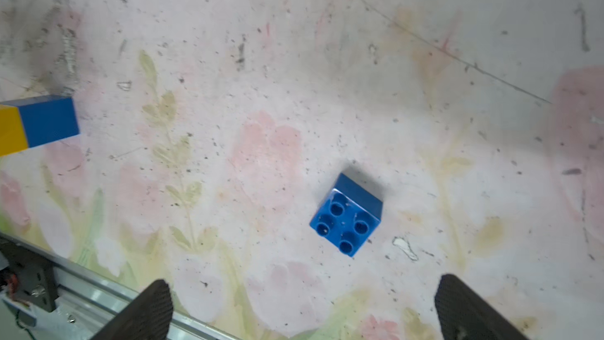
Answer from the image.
**Question:** From the fingertips, how far forward (along the gripper axis) is the dark blue lego brick at (347, 218)?
a. 11.0 centimeters
b. 6.2 centimeters
**Answer:** b. 6.2 centimeters

**Question:** Does the end effector need a leftward or rightward shift to align with the dark blue lego brick at (347, 218)?
a. left
b. right
**Answer:** b. right

